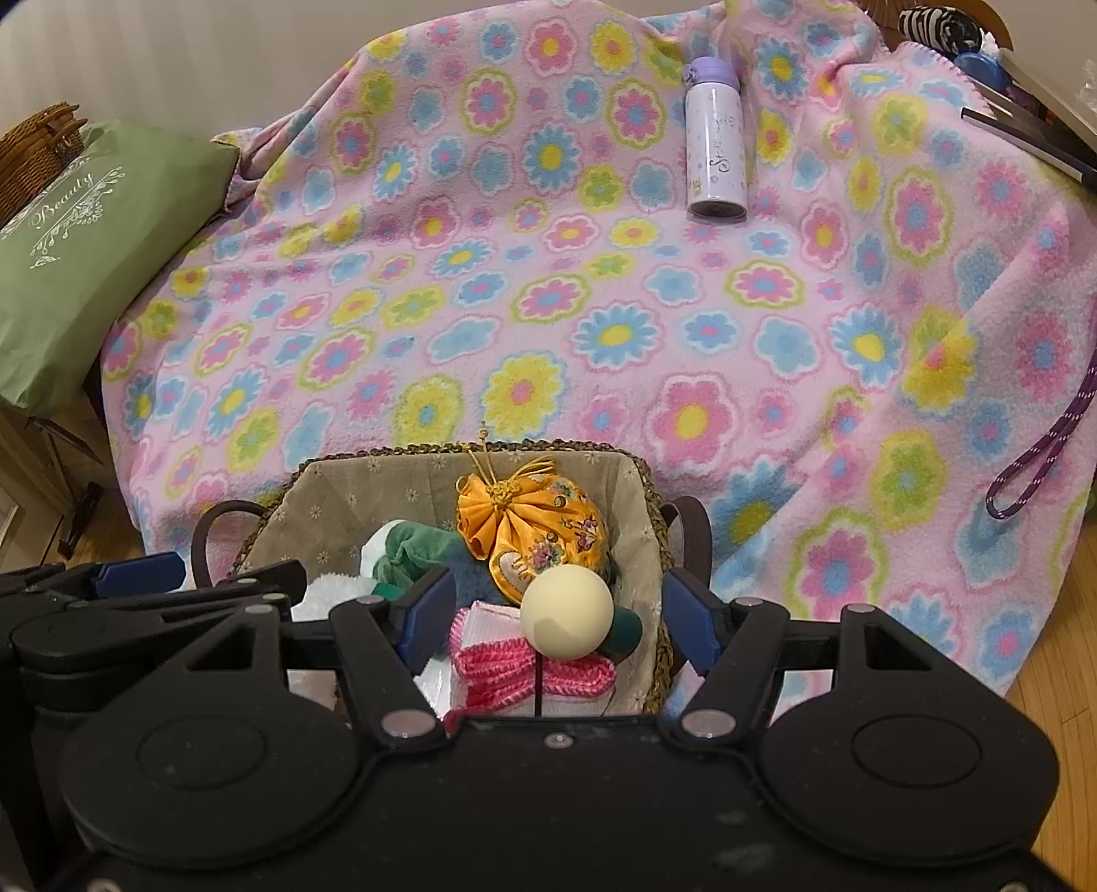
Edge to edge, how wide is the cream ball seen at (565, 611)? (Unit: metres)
0.04 m
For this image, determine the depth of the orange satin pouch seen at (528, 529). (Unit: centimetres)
26 cm
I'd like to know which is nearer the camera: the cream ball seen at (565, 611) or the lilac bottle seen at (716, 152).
The cream ball
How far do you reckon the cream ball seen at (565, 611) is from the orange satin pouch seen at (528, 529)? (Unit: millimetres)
80 mm
